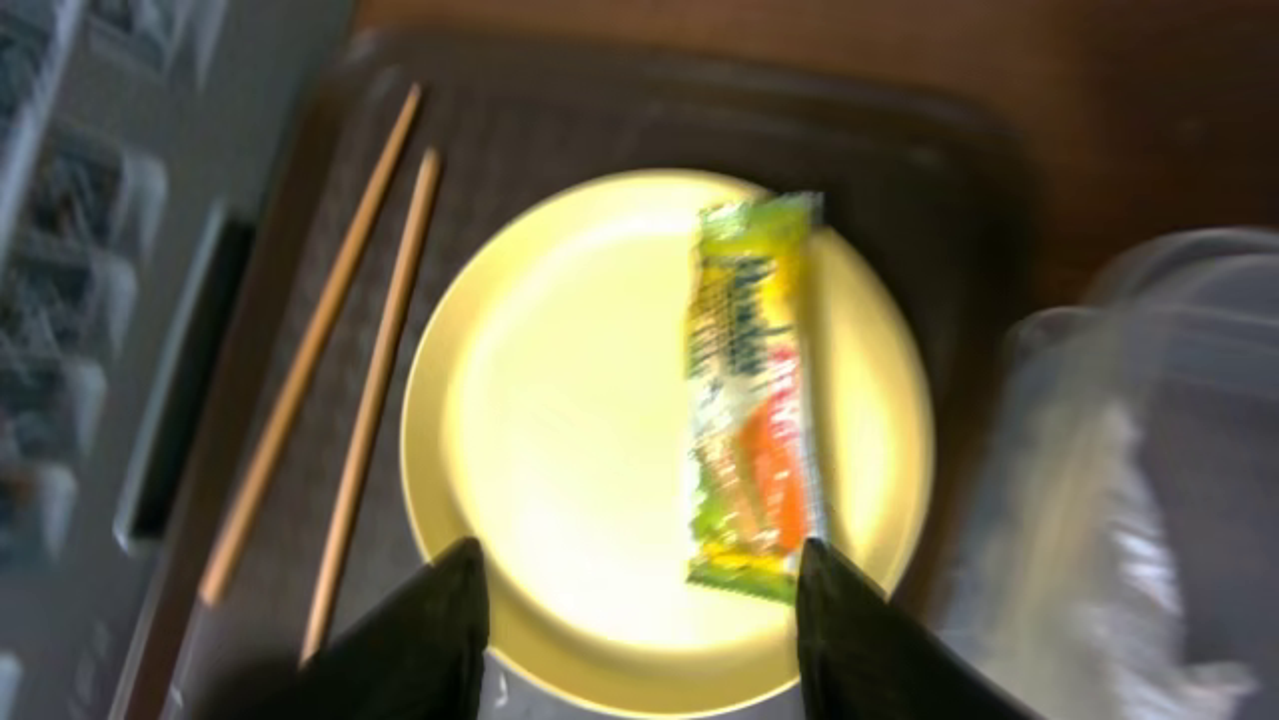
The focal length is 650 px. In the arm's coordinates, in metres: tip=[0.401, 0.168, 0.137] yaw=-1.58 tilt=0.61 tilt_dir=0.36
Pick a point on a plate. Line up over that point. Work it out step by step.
Plate: pixel (544, 429)
Going straight down, the gripper lands at: (729, 511)
Error right in the picture: about -0.073 m
Error up in the picture: about 0.028 m
Picture right, in the arm's axes = (cos(yaw), sin(yaw)) = (cos(-1.58), sin(-1.58)) = (-0.009, -1.000)
Picture up, in the arm's axes = (-sin(yaw), cos(yaw)) = (1.000, -0.009)
Move = error right * picture right + error up * picture up = -0.073 * (-0.009, -1.000) + 0.028 * (1.000, -0.009) = (0.029, 0.073) m
Goal = tip + move = (0.401, 0.168) + (0.029, 0.073) = (0.430, 0.241) m
Distance to move = sqrt(0.029^2 + 0.073^2) = 0.079 m
Already lined up (within 0.02 m)? 0.079 >= 0.02, so no
